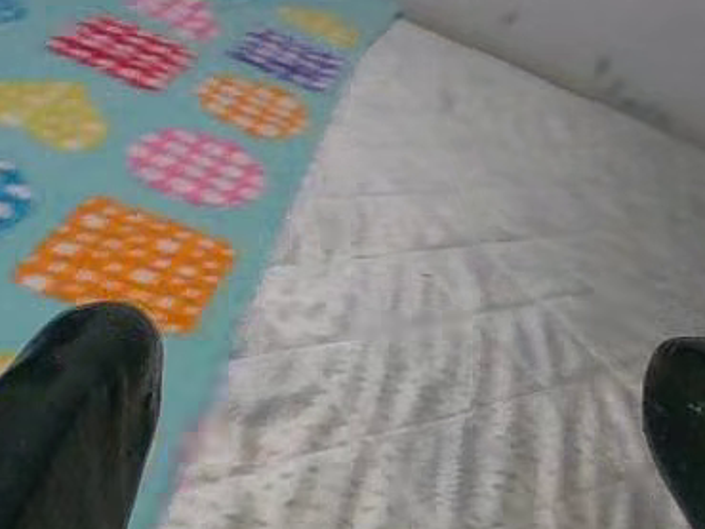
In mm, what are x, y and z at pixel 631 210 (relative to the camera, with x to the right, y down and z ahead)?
(365, -70, 1017)

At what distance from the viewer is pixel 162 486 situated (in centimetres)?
44.5

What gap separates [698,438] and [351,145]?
0.814 meters

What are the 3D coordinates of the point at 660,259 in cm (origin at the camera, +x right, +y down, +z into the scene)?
(36.7, -0.5, 92.4)

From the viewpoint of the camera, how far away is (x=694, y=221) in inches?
42.06

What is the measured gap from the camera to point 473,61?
127.9cm

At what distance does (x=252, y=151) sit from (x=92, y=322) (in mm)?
722

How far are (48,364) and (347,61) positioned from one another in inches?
40.67

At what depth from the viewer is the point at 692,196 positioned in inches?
45.05

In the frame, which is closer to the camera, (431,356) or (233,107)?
(431,356)

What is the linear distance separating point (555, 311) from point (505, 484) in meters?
0.253

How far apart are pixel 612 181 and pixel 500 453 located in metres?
0.627

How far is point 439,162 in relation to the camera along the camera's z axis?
0.927 meters

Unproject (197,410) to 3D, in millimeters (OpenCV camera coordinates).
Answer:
(-100, 95, 500)

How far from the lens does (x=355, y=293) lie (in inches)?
26.08

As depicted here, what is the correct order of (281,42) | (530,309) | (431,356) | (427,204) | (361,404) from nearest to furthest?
1. (361,404)
2. (431,356)
3. (530,309)
4. (427,204)
5. (281,42)

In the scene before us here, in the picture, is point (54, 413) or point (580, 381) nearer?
point (54, 413)

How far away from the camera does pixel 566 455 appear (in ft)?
1.923

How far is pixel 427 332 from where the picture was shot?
0.653 meters

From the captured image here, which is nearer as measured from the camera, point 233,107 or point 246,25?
point 233,107

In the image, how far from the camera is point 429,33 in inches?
51.83

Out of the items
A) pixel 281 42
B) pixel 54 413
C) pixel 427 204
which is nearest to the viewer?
pixel 54 413

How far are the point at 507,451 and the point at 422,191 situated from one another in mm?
363
